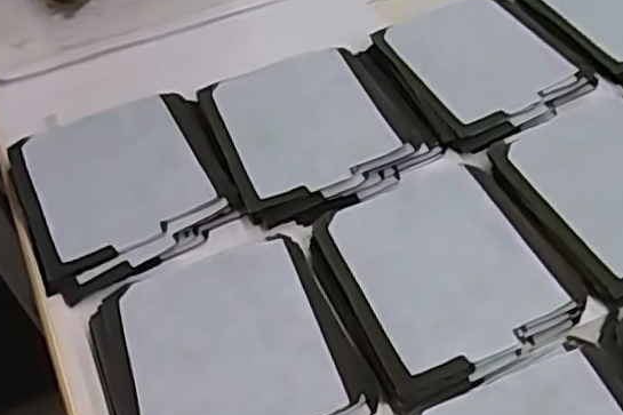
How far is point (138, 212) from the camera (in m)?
0.514
